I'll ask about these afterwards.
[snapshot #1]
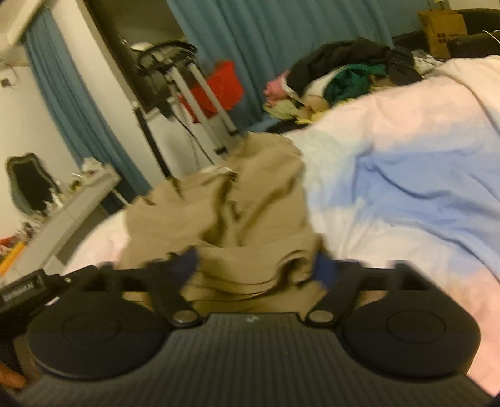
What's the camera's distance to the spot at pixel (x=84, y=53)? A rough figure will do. About 1.17m from the camera.
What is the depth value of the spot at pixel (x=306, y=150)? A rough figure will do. I'd estimate 0.29m.
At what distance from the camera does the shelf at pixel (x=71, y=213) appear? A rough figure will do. Close to 1.06m.
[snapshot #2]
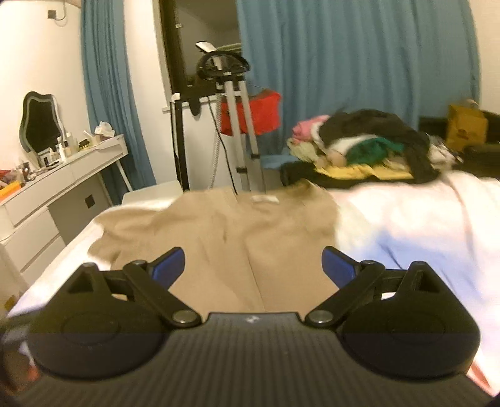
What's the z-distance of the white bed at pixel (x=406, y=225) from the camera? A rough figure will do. 0.36m.
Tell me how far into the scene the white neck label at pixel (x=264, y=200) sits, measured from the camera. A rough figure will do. Roughly 0.50m.
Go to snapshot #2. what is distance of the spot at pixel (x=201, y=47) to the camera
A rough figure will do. I'd estimate 0.83m.
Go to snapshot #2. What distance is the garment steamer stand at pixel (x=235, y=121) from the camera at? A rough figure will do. It's 0.93m away.
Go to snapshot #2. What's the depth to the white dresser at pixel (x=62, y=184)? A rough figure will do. Somewhere near 0.96m.
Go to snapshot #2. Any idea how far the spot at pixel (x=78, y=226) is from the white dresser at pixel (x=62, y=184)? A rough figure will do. Roughly 0.61m in a straight line.
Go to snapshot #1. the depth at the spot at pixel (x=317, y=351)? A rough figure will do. The depth is 0.04m.
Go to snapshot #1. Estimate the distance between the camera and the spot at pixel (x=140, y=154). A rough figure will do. 1.63m or so.
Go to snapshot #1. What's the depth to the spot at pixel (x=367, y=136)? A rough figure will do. Roughly 0.26m.
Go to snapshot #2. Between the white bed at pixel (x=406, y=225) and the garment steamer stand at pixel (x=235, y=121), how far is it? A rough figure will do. Around 0.77m.
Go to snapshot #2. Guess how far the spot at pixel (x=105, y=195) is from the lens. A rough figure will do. Depth: 1.73m.
